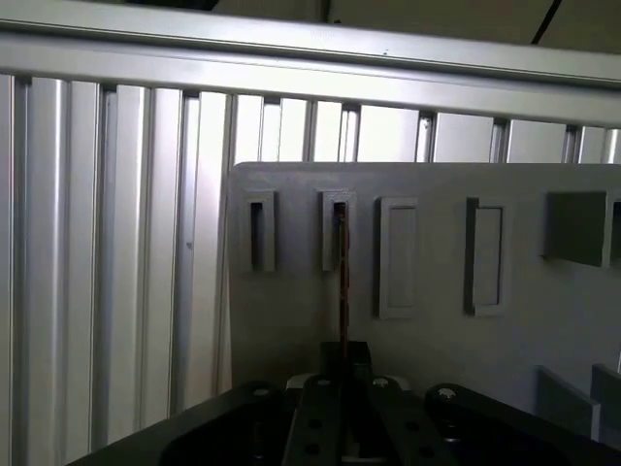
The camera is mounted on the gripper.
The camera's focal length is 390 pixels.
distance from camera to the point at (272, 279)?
7.4 inches

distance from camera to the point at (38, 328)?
7.6 inches

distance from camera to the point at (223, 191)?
7.6 inches

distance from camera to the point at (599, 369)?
7.9 inches

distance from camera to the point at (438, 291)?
7.6 inches

